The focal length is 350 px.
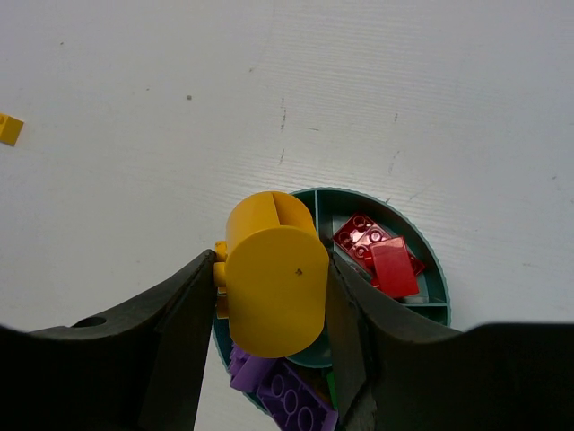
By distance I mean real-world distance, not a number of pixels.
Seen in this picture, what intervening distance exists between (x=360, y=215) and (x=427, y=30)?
0.647 feet

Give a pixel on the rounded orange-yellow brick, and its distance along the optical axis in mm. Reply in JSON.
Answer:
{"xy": [273, 274], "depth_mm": 129}

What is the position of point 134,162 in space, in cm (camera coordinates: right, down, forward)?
(-16.8, -6.3, 38.2)

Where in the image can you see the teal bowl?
[352,190]

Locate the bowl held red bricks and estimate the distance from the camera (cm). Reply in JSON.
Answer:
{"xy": [377, 256], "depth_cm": 19.2}

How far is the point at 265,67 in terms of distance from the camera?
359mm

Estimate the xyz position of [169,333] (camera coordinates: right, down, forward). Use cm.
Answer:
(-2.8, 2.7, 8.3)

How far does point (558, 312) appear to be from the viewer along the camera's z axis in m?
0.264

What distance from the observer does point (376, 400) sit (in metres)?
0.066

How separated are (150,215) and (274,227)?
28.1 centimetres

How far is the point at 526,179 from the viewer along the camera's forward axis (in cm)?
28.3

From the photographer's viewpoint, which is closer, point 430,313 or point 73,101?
point 430,313

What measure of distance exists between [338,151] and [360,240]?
0.104 meters

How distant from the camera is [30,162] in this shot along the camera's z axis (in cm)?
42.1

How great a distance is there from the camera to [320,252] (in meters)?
0.128

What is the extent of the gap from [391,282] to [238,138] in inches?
9.01

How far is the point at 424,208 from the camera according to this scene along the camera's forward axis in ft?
0.983

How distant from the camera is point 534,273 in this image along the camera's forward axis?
0.890 ft

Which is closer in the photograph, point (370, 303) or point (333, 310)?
point (370, 303)

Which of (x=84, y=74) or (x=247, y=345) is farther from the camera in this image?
(x=84, y=74)
